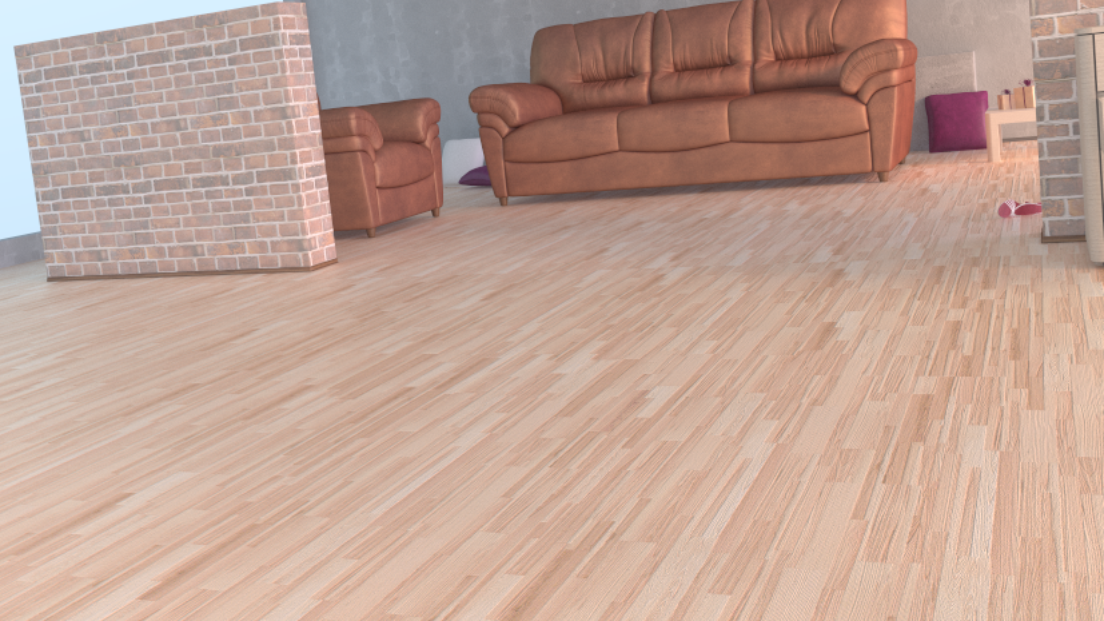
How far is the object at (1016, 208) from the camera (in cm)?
400.9
